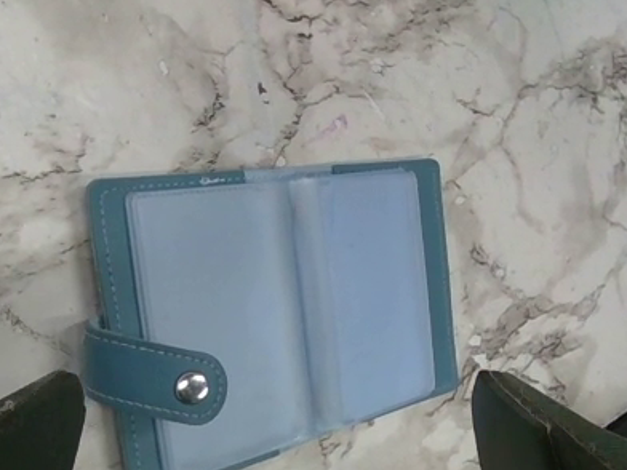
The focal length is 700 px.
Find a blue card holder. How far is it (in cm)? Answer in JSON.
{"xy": [271, 331], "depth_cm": 24.7}
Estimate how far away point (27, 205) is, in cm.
20.5
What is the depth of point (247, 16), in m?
0.250
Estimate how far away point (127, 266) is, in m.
0.215
